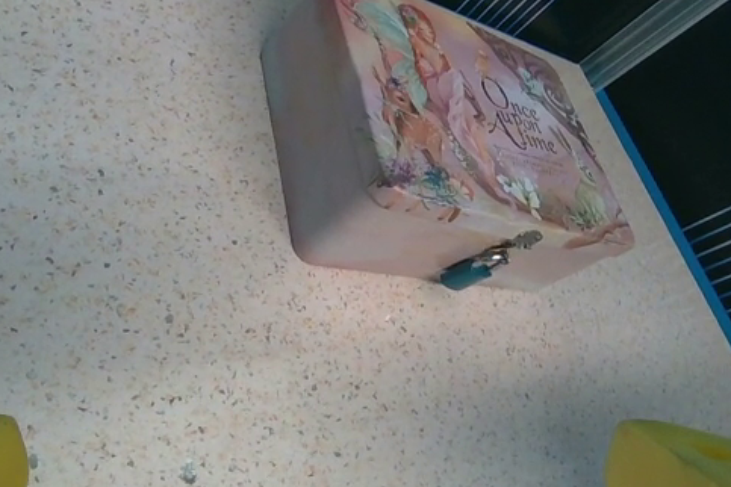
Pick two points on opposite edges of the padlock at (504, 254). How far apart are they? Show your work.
True size ≈ 7.1 cm
Endpoints: (442, 284), (542, 237)
Apparent size = √((542 − 442)² + (284 − 237)²) = 110 px
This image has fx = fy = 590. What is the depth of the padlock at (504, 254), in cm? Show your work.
Distance from the camera = focal length × true size / apparent size = 590 × 7.1 / 110 = 38.1 cm
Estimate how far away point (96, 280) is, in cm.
27.4
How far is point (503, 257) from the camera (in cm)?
36.7
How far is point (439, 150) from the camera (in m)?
0.329
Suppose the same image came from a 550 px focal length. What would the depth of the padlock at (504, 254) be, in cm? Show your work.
Distance from the camera = focal length × true size / apparent size = 550 × 7.1 / 110 = 35.5 cm
